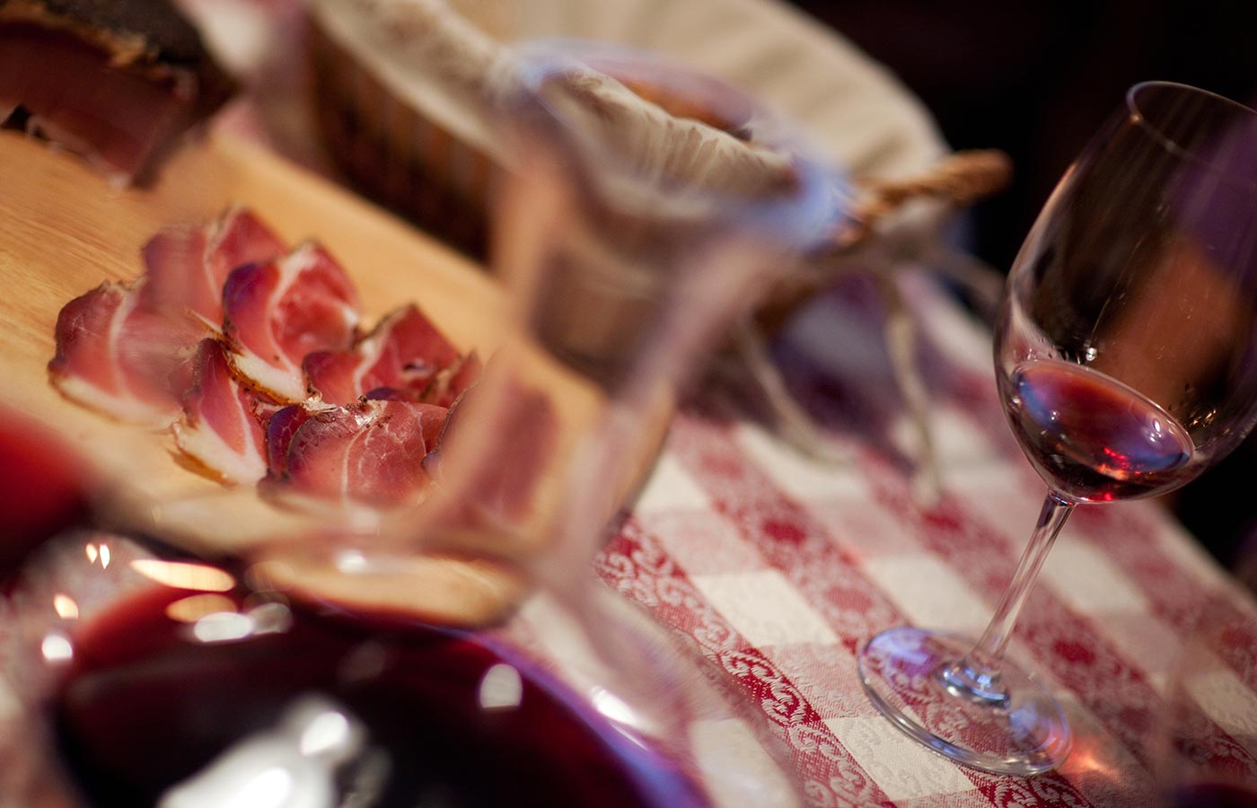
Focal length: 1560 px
<question>Give me the depth of the point at (276, 631). I need it in m.</question>
<answer>Measured from the camera, the point at (276, 631) is 0.379 m away.</answer>
<question>Give me the depth of the wine glass base @ (958, 715). I need it in m.</question>
<answer>Measured from the camera, the wine glass base @ (958, 715) is 0.505 m away.</answer>
<question>Give me the depth of the red wine in glass @ (1094, 433). I need it in m.</question>
<answer>Measured from the camera, the red wine in glass @ (1094, 433) is 0.476 m away.</answer>
<question>Give me the depth of the wine glass stem @ (1003, 621). I need it in m.</question>
<answer>Measured from the camera, the wine glass stem @ (1003, 621) is 0.517 m away.</answer>
<question>Give me the depth of the point at (861, 197). I need it in m.</question>
<answer>Measured from the camera, the point at (861, 197) is 0.634 m away.</answer>
<question>Give me the depth of the point at (691, 254). I need it in m.</question>
<answer>Measured from the camera, the point at (691, 254) is 0.512 m away.</answer>
<question>From the camera, how far is the point at (1168, 115), in m?</question>
<answer>From where the picture was taken, the point at (1168, 115) is about 0.488 m away.</answer>
<question>Estimate how far the red wine in glass @ (1094, 433) lies from the point at (276, 631) in the physical scene. I need it in m.</question>
<answer>The actual distance between the point at (276, 631) and the red wine in glass @ (1094, 433) is close to 0.252 m.</answer>
